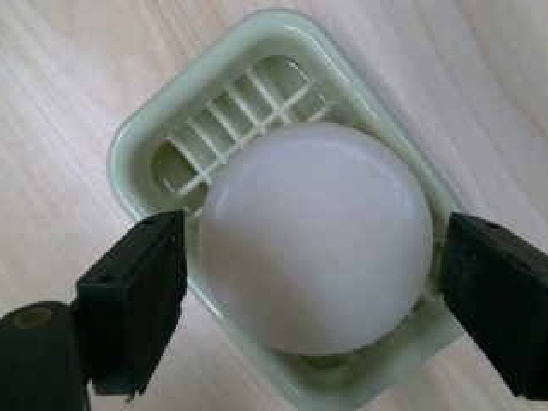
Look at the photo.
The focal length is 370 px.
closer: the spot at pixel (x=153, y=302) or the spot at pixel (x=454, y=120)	the spot at pixel (x=153, y=302)
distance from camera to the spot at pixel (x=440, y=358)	15.5 cm
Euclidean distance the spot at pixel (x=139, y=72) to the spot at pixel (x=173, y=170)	4.4 cm
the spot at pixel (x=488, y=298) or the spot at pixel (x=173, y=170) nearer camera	the spot at pixel (x=488, y=298)
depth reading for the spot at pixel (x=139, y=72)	14.7 cm
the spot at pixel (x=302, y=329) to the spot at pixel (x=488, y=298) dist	4.7 cm
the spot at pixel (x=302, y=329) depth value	10.3 cm
